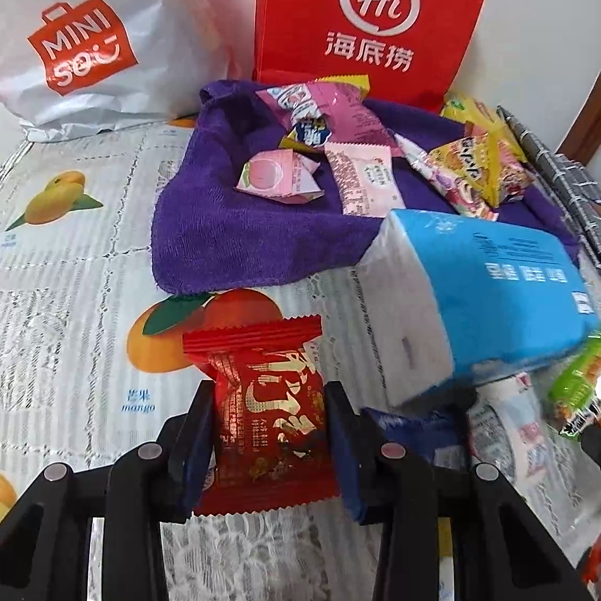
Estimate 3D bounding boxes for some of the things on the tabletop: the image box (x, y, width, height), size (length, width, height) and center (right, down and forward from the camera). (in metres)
blue tissue pack: [356, 209, 244, 201], [0.137, 0.084, 0.060], [0.109, 0.006, 0.162] m

